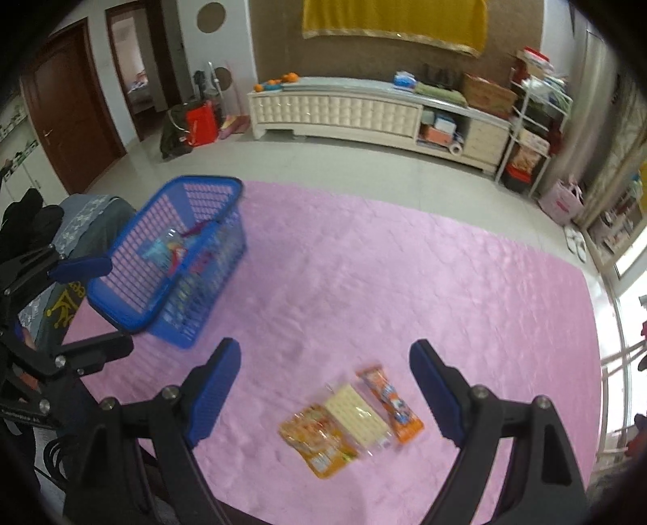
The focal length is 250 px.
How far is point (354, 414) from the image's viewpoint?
22.4 centimetres

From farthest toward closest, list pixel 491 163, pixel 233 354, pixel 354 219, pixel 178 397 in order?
1. pixel 491 163
2. pixel 354 219
3. pixel 233 354
4. pixel 178 397

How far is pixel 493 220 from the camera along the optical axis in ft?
3.100

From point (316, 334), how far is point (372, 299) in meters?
0.084

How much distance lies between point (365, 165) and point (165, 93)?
2.703m

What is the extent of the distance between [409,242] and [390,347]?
0.168 m

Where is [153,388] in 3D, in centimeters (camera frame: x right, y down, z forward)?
(-22.1, 14.8, 24.2)

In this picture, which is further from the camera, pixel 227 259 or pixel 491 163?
pixel 491 163

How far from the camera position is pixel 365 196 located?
101.4cm

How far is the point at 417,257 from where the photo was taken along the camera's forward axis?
0.349 m

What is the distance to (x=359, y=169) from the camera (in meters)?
1.130

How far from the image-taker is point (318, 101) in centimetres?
107.8

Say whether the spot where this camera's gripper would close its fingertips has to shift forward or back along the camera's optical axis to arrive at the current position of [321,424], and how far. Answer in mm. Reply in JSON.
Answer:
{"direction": "forward", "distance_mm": 93}

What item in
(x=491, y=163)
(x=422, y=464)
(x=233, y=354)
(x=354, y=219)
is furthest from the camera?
(x=491, y=163)

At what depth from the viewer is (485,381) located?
0.240 m

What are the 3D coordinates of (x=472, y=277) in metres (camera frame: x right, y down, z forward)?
(0.222, 0.004, 0.326)

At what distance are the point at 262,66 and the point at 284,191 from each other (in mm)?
1432

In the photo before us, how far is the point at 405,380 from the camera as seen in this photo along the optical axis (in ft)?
0.829

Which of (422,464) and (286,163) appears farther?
(286,163)

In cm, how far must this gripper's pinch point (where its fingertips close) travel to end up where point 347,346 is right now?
15.9

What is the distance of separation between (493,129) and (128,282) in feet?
4.933

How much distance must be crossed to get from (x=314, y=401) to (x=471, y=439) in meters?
0.221

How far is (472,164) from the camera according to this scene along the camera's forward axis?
1.117m

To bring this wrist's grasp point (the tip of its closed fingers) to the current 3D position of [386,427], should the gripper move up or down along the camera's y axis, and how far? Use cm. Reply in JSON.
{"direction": "down", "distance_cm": 12.0}

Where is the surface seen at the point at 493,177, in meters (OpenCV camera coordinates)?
(0.998, -0.577, 1.135)

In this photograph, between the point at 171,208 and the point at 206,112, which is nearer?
the point at 171,208

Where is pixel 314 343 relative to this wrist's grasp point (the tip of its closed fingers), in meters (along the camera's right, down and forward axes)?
(-0.013, 0.043, 0.153)
